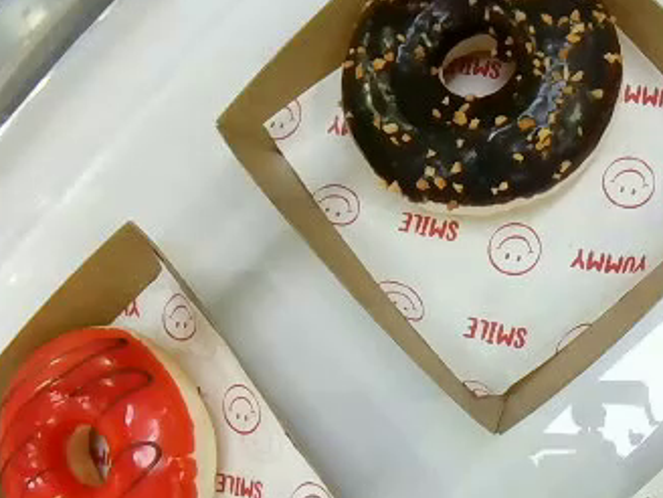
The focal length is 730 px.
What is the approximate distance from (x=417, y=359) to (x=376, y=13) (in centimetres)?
11.5

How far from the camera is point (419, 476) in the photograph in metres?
0.231

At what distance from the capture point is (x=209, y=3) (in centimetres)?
29.6

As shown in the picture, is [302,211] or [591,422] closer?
[591,422]

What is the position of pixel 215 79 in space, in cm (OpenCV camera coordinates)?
(-4.7, -6.8, 28.8)

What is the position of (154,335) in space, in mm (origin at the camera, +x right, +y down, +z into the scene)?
(-67, 32, 271)

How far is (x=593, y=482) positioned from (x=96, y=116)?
24.4 cm

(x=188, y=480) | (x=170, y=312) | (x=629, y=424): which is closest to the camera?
(x=629, y=424)

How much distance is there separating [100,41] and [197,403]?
0.165m

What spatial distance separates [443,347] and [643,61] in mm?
117

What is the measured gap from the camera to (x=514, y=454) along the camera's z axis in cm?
22.1

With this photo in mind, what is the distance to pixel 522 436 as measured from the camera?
22.1 centimetres

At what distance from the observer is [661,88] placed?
0.221m

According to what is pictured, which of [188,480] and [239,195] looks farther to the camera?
[239,195]

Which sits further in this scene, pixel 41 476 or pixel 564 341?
pixel 41 476

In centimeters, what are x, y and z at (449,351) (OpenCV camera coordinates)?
(3.8, 3.3, 23.4)

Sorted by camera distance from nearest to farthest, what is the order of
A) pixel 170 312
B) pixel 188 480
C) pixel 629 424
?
1. pixel 629 424
2. pixel 188 480
3. pixel 170 312

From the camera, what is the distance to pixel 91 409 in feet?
0.796

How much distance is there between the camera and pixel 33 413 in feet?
0.819

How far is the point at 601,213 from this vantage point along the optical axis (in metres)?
0.224

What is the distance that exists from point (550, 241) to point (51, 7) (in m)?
0.227

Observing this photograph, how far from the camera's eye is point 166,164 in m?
0.288

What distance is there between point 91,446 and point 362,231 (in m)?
0.128
